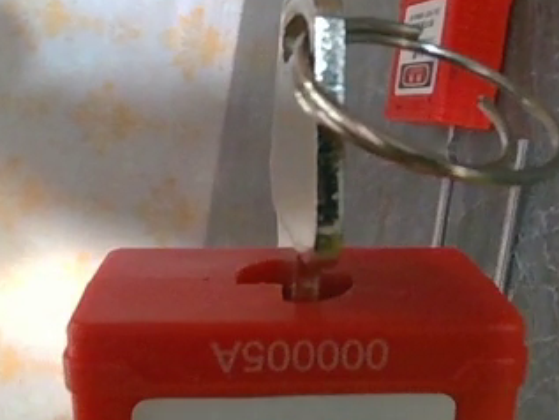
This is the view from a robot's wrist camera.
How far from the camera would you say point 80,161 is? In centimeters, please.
Depth: 56.3 centimeters.
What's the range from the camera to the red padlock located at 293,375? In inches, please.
About 2.2 inches.
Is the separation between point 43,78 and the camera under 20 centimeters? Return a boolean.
false
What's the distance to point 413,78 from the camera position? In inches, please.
It's 8.8 inches away.
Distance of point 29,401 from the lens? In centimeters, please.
Approximately 58.8 centimeters.
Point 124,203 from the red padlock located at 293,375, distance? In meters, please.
About 0.538 meters apart.
